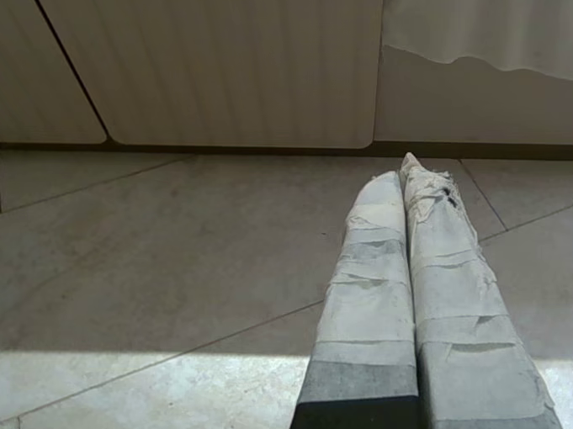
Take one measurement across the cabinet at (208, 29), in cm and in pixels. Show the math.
Physical size ≈ 41.9 cm
Opposite edges: (55, 29), (379, 29)
Size in the image = 379 - 55 = 324 px
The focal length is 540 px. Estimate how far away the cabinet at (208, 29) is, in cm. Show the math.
Distance = focal length · physical size / size in the image = 540 · 41.9 / 324 = 69.8 cm
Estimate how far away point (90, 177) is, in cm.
91.2
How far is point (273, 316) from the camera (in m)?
0.775
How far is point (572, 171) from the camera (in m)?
0.940
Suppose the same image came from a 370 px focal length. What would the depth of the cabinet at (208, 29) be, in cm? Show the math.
Distance = focal length · physical size / size in the image = 370 · 41.9 / 324 = 47.8 cm
